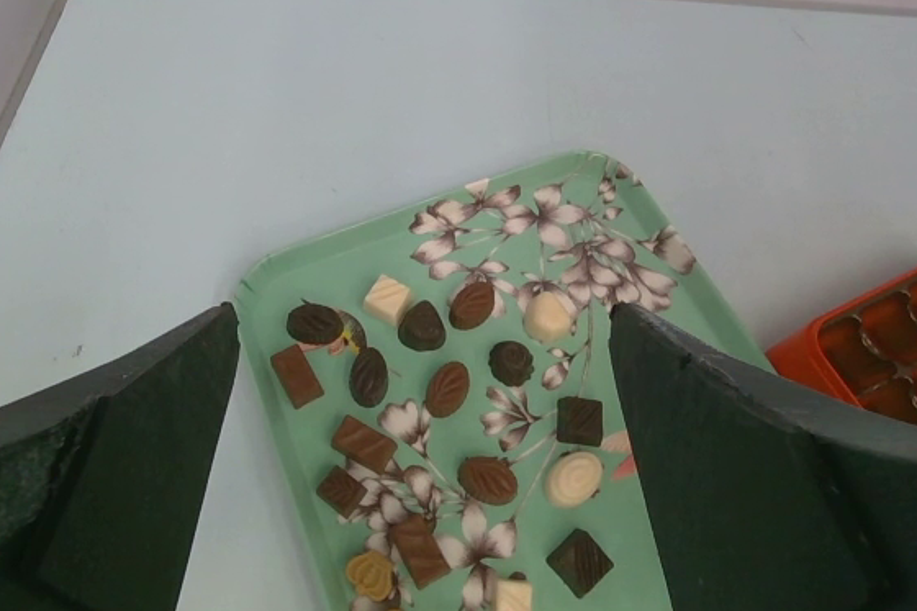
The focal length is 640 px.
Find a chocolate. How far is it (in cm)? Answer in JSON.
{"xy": [295, 372], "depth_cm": 39.2}
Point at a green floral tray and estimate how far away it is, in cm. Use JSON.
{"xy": [567, 225], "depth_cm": 47.0}
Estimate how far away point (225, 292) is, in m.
0.43
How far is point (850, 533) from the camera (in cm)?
6.5
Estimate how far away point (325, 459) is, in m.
0.38
